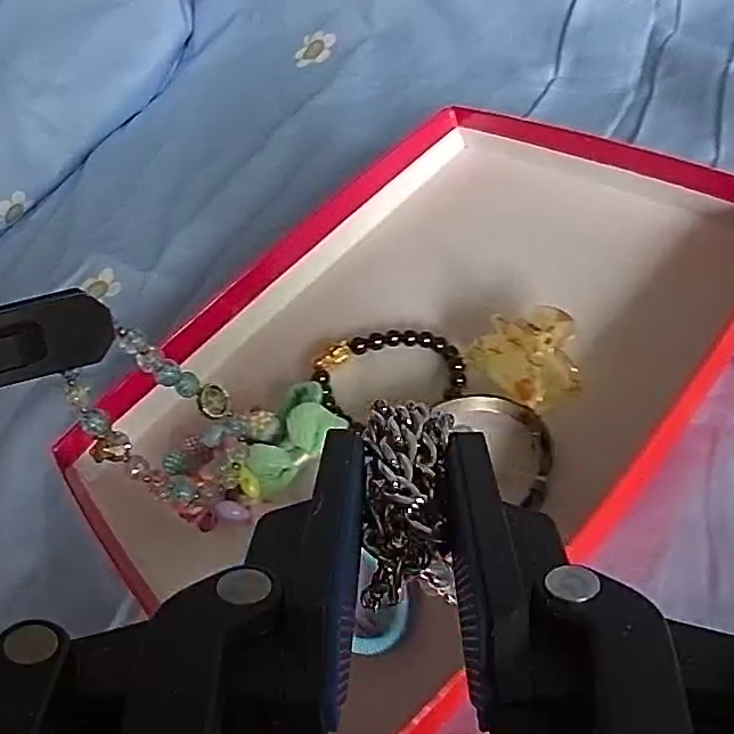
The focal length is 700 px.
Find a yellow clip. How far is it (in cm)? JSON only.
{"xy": [524, 352], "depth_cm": 25.7}
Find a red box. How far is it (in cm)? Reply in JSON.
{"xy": [633, 352], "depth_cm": 26.5}
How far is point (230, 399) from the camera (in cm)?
31.9
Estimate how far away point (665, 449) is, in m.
0.221
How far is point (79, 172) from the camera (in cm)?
68.2
